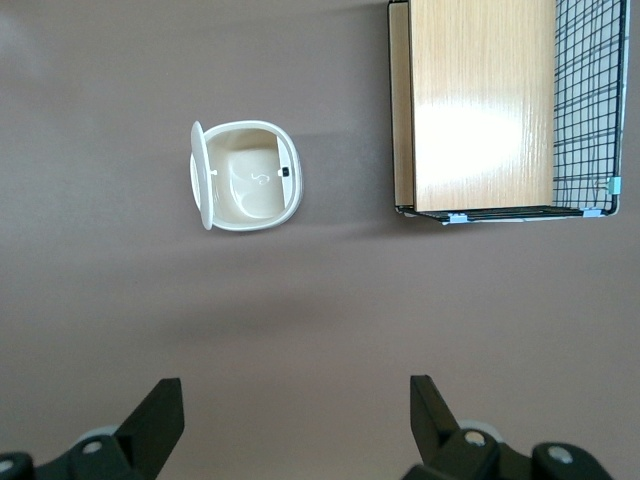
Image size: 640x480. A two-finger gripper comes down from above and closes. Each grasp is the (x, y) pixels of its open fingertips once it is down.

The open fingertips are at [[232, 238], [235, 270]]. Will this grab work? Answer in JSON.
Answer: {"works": false, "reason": "misses"}

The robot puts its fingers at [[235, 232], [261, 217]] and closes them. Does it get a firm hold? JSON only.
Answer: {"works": false, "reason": "finger_hits_object"}

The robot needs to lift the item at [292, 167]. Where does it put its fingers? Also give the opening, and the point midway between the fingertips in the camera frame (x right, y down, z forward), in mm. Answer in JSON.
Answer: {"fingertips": [[189, 216], [234, 193]], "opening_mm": 64, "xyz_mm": [-141, -45, 483]}

